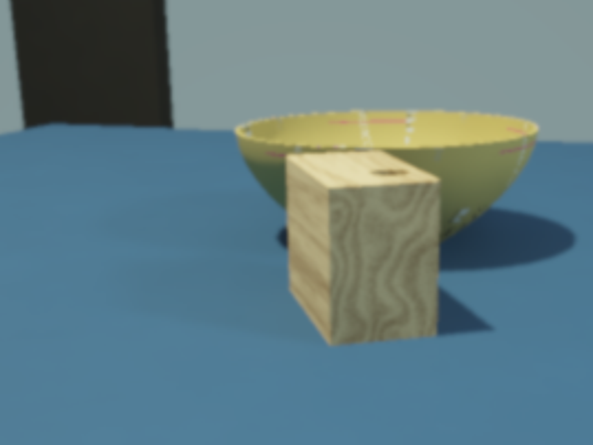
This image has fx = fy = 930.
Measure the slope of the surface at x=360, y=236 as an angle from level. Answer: 90°.
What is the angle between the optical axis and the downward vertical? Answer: 77°.
